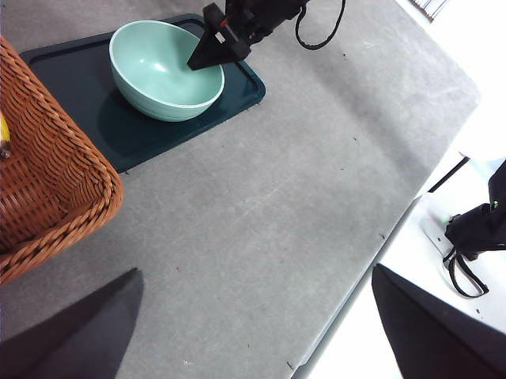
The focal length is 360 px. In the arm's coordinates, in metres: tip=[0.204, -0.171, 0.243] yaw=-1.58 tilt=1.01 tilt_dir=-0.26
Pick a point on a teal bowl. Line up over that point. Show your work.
Teal bowl: pixel (150, 51)
Going straight down, the gripper lands at: (160, 373)
Error right in the image: about -0.068 m
Error up in the image: about 0.326 m
Image right, in the arm's axes = (cos(yaw), sin(yaw)) = (cos(-1.58), sin(-1.58)) = (-0.009, -1.000)
Image up, in the arm's axes = (-sin(yaw), cos(yaw)) = (1.000, -0.009)
Move = error right * image right + error up * image up = -0.068 * (-0.009, -1.000) + 0.326 * (1.000, -0.009) = (0.327, 0.065) m
Target = tip + move = (0.204, -0.171) + (0.327, 0.065) = (0.531, -0.106) m
Length of the move = sqrt(0.327^2 + 0.065^2) = 0.333 m
Lined up already (within 0.02 m)? 0.333 >= 0.02, so no
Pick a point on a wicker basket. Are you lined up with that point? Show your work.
Wicker basket: pixel (62, 191)
Going straight down, the gripper lands at: (160, 373)
Error right in the image: about -0.108 m
Error up in the image: about 0.131 m
Image right, in the arm's axes = (cos(yaw), sin(yaw)) = (cos(-1.58), sin(-1.58)) = (-0.009, -1.000)
Image up, in the arm's axes = (-sin(yaw), cos(yaw)) = (1.000, -0.009)
Move = error right * image right + error up * image up = -0.108 * (-0.009, -1.000) + 0.131 * (1.000, -0.009) = (0.132, 0.107) m
Target = tip + move = (0.204, -0.171) + (0.132, 0.107) = (0.336, -0.064) m
Length of the move = sqrt(0.132^2 + 0.107^2) = 0.170 m
Lined up (within 0.02 m)? 0.170 >= 0.02, so no
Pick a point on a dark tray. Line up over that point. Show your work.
Dark tray: pixel (73, 69)
Going straight down, the gripper lands at: (160, 373)
Error right in the image: about -0.141 m
Error up in the image: about 0.288 m
Image right, in the arm's axes = (cos(yaw), sin(yaw)) = (cos(-1.58), sin(-1.58)) = (-0.009, -1.000)
Image up, in the arm's axes = (-sin(yaw), cos(yaw)) = (1.000, -0.009)
Move = error right * image right + error up * image up = -0.141 * (-0.009, -1.000) + 0.288 * (1.000, -0.009) = (0.289, 0.138) m
Target = tip + move = (0.204, -0.171) + (0.289, 0.138) = (0.493, -0.033) m
Length of the move = sqrt(0.289^2 + 0.138^2) = 0.320 m
Lined up already (within 0.02 m)? 0.320 >= 0.02, so no
